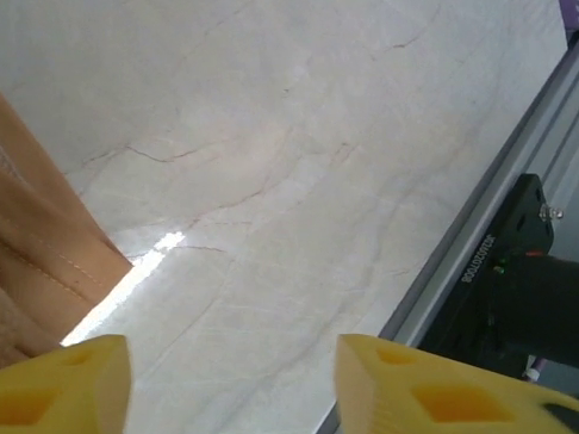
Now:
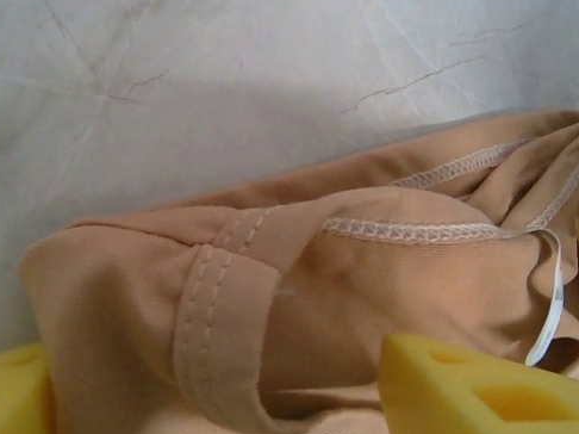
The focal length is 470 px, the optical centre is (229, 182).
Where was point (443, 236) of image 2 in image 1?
out of view
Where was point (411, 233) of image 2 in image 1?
out of view
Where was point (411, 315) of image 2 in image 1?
out of view
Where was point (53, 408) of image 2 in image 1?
out of view
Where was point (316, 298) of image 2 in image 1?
out of view
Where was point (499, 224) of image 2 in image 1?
out of view
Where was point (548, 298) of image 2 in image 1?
out of view
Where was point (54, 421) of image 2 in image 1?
out of view
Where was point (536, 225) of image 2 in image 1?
out of view
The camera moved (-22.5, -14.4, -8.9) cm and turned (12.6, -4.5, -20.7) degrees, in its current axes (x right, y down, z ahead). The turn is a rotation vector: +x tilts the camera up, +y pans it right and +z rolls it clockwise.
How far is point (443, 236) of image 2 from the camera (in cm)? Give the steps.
In image 1: out of view, so can't triangulate
Depth ~ 12.6 cm
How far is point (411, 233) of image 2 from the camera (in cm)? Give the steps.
In image 1: out of view, so can't triangulate
Depth ~ 12.2 cm
